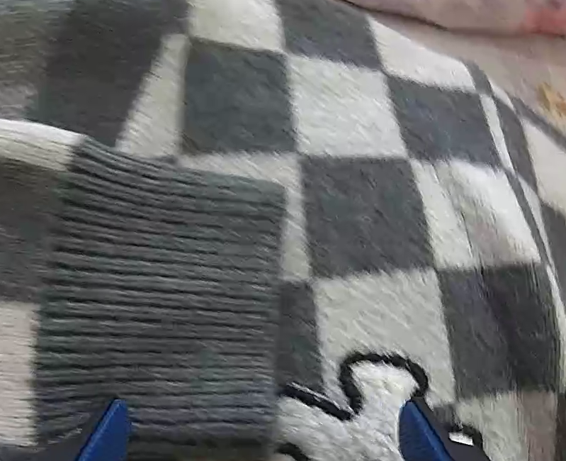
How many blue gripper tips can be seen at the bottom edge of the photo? There are two blue gripper tips.
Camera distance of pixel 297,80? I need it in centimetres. ~16.3 centimetres
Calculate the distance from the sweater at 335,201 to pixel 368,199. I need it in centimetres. ~1.3 centimetres
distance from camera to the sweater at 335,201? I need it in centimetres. ~14.8 centimetres
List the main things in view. checkered knit garment, ribbed cuff, two gripper tips
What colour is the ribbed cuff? The ribbed cuff is dark grey.
